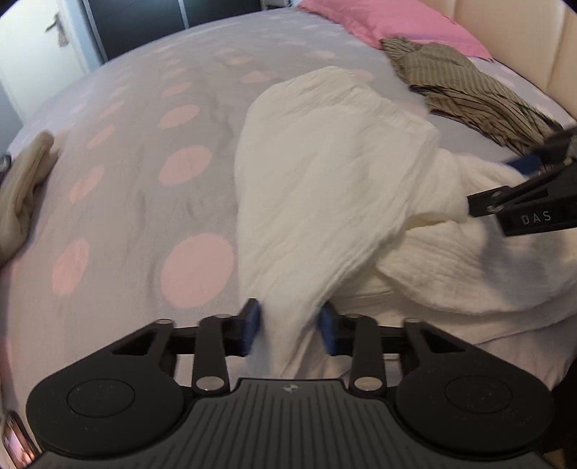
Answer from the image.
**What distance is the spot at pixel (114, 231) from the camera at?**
Depth: 0.245 m.

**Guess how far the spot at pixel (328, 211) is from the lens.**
The camera is 0.162 m from the spot at pixel (328, 211).

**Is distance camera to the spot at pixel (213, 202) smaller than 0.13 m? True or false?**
false

